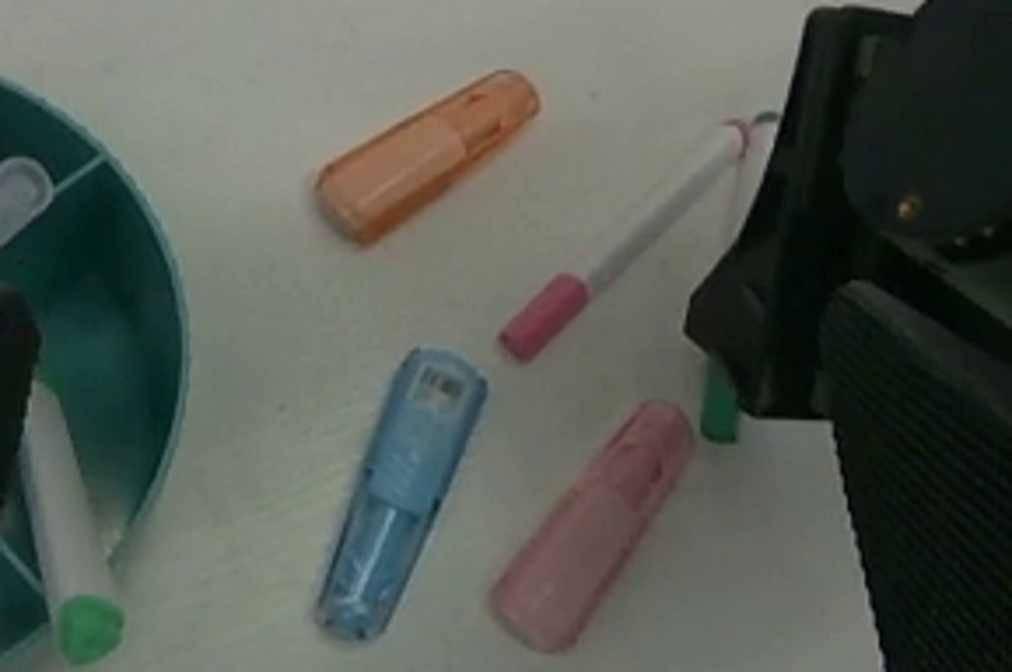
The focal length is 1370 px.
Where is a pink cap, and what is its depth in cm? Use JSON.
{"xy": [548, 593], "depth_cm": 38.2}
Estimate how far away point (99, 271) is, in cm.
36.4
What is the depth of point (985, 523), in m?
0.105
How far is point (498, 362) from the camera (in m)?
0.424
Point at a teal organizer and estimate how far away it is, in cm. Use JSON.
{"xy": [96, 271], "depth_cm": 36.7}
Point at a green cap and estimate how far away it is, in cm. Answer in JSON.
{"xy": [89, 628], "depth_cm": 26.0}
